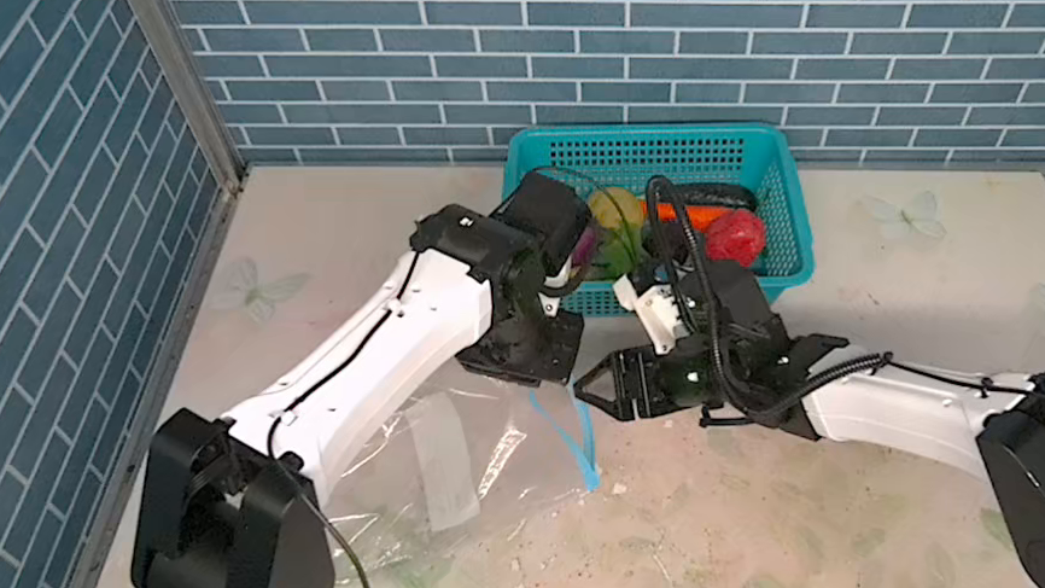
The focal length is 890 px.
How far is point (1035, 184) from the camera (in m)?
1.234
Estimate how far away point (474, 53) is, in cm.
112.2
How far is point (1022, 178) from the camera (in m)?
1.228
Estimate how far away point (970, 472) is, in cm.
56.3
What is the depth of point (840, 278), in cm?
112.3
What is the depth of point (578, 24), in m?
1.086
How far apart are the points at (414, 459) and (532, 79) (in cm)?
51.2
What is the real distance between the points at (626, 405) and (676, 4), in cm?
50.2
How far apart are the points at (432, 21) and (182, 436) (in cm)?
72.2
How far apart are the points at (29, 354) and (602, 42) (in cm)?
69.4
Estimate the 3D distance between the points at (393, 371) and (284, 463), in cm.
8.7
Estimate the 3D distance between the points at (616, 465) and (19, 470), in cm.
57.1
